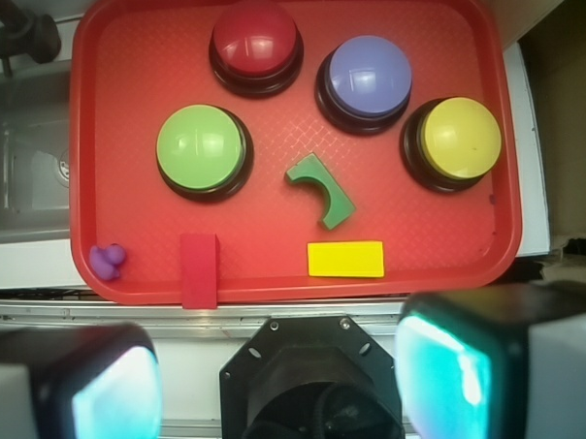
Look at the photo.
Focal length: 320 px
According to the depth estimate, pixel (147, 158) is 29.4 centimeters from the camera.
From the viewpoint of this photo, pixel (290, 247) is 29.5 centimeters away.
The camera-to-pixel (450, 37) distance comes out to 31.4 centimeters.
